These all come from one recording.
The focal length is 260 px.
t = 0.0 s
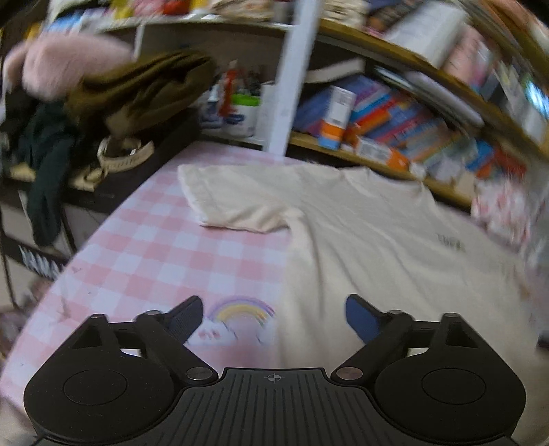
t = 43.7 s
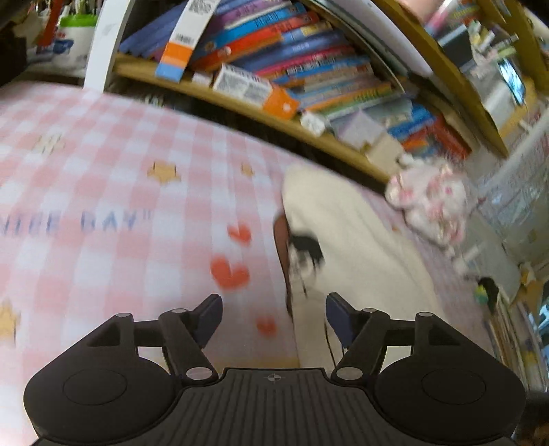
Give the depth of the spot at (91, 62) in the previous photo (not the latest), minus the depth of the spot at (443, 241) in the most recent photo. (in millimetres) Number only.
-170

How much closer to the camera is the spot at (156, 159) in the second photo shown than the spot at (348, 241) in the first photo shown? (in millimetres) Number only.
78

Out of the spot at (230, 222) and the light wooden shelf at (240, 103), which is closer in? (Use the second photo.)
spot at (230, 222)

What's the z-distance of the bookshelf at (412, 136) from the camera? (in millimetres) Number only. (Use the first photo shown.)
563

